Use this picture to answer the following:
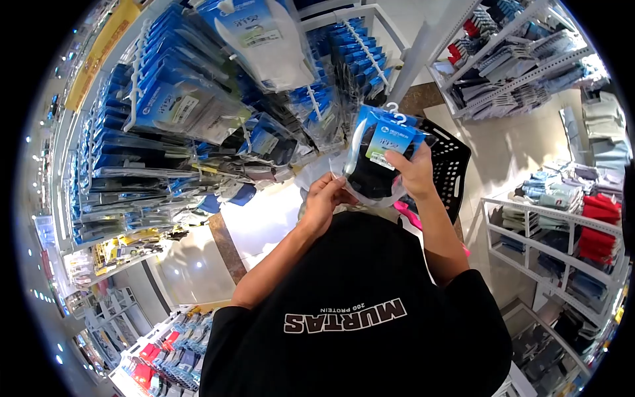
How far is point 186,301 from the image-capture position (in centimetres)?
223.5

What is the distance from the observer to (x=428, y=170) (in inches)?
12.38

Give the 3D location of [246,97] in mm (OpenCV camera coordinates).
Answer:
(-179, -245, 356)

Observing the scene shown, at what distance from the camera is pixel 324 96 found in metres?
0.355

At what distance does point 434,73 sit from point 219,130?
71.90 inches

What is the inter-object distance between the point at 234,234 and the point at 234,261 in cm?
30.2

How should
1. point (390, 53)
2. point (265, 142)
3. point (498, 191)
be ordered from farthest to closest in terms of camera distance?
point (498, 191)
point (265, 142)
point (390, 53)

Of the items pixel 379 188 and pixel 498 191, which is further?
pixel 498 191

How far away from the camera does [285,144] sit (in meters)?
0.547

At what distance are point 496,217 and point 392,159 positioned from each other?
192.4 centimetres

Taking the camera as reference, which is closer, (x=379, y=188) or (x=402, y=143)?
(x=402, y=143)

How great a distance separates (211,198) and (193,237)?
1.365 meters

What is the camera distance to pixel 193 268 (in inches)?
77.39

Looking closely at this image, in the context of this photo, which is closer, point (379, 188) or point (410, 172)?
point (410, 172)

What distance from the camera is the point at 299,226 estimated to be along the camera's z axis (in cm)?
37.3

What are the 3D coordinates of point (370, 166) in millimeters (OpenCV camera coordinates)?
(71, -82, 354)

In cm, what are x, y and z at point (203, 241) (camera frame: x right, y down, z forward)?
(-131.5, 29.9, 177.8)

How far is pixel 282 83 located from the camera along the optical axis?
292mm

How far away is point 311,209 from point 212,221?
1.897 meters

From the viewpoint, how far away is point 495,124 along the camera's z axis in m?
1.276

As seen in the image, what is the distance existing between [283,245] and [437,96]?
71.43 inches

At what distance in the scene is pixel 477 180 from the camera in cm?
144.8

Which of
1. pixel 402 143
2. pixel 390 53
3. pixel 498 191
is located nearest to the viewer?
pixel 402 143
